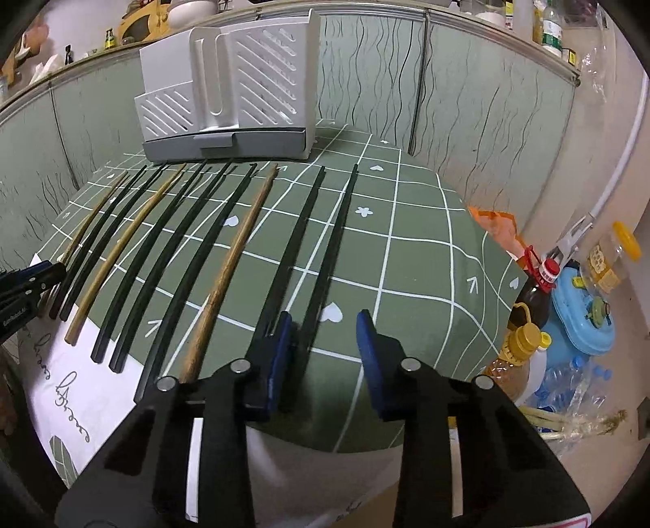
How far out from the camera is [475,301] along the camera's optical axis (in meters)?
0.154

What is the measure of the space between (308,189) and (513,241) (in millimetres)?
574

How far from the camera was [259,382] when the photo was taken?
0.072 meters

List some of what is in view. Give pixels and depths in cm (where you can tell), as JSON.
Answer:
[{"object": "outermost black chopstick", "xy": [337, 228], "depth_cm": 18.7}, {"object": "blue container", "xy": [582, 312]}, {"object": "orange bag", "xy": [496, 228], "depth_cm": 53.0}]

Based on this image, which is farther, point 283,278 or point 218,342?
point 283,278

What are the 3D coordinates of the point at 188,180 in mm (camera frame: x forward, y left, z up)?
(230, 143, 84)

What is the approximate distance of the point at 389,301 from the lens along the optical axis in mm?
142

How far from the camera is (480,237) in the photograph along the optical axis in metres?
0.189

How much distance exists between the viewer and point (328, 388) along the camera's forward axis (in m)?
0.106

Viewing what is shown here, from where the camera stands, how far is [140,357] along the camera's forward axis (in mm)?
108

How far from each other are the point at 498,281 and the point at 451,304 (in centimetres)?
10.8

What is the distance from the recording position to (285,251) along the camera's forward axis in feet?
0.552

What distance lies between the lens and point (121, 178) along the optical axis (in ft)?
0.866

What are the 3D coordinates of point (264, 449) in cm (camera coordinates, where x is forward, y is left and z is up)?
(8.4, 2.5, -8.3)

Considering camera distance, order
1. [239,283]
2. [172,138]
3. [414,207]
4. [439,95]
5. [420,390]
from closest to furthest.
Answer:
[420,390], [239,283], [414,207], [172,138], [439,95]

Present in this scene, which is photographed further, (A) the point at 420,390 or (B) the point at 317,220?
(B) the point at 317,220

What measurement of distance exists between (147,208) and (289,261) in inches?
6.33

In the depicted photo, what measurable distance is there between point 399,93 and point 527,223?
549mm
